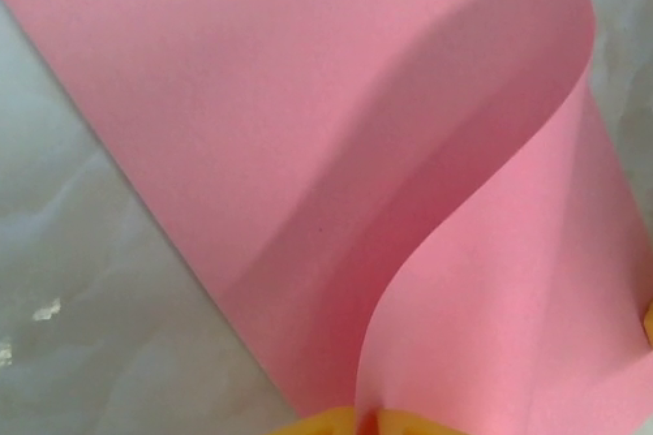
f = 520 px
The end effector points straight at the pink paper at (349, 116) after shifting 0.4 cm to the left and 5.0 cm up.
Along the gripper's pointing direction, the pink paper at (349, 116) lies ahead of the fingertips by 3.2 cm.
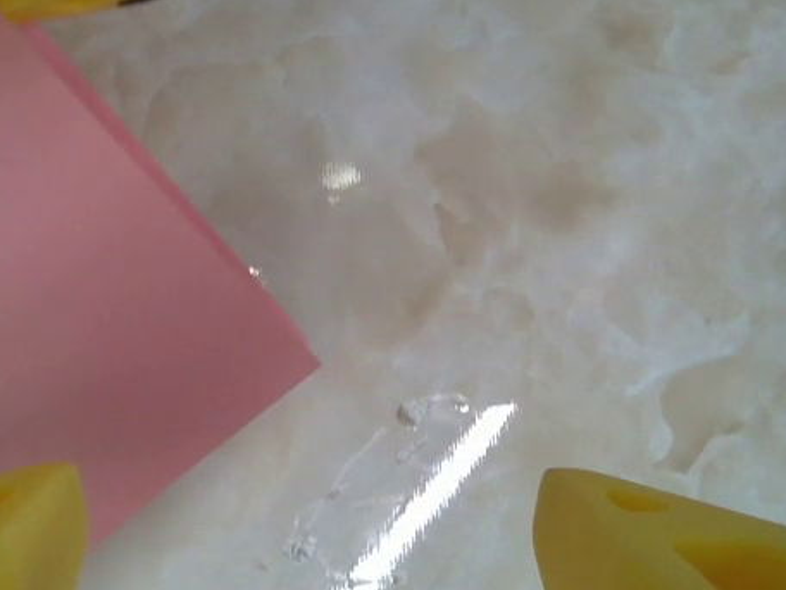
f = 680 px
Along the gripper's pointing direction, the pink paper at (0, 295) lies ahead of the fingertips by 5.7 cm.
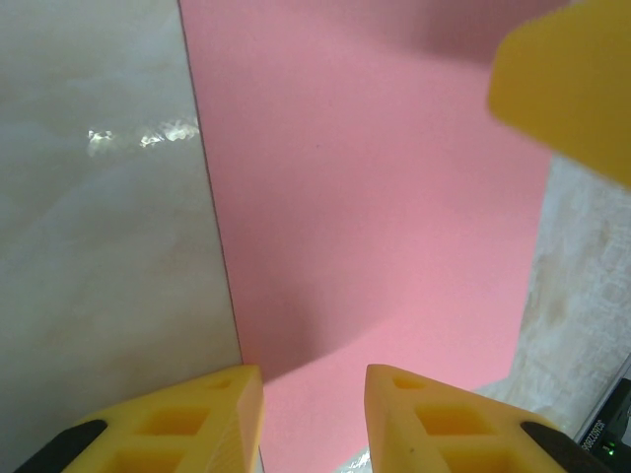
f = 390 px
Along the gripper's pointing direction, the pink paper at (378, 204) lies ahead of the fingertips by 3.1 cm.
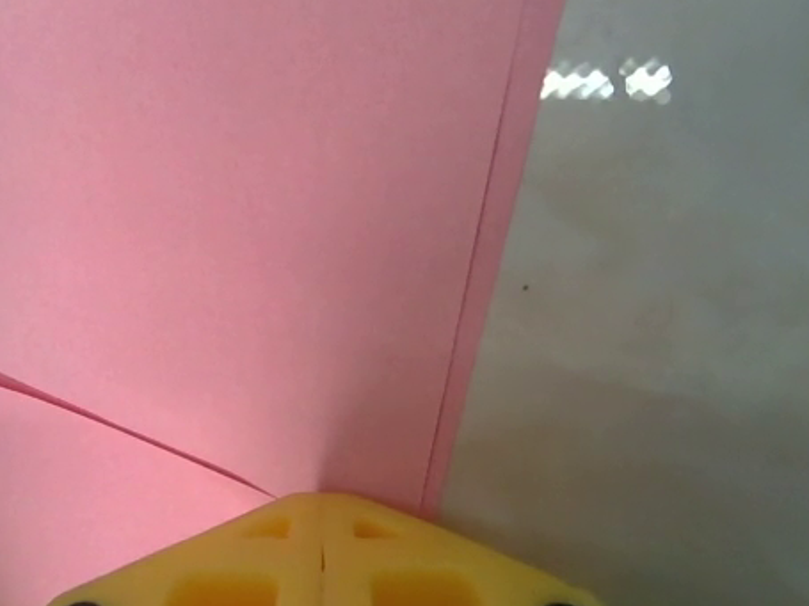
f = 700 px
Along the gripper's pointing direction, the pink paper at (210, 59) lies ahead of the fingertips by 1.3 cm.
